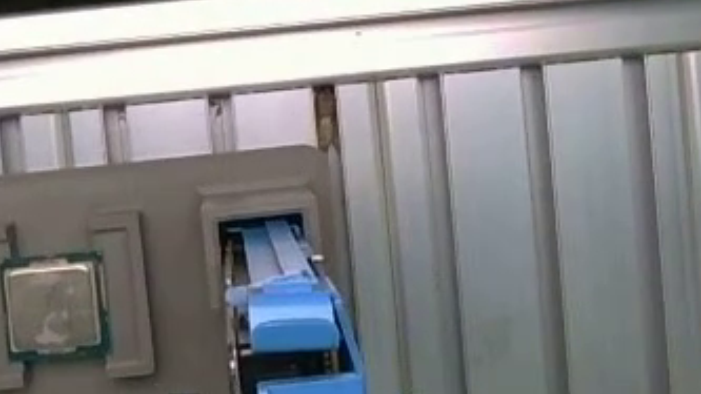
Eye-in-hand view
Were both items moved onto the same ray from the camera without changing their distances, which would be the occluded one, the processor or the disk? the processor
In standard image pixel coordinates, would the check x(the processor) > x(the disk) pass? no
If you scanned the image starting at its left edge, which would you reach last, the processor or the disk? the disk
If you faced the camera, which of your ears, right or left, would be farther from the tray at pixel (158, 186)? left
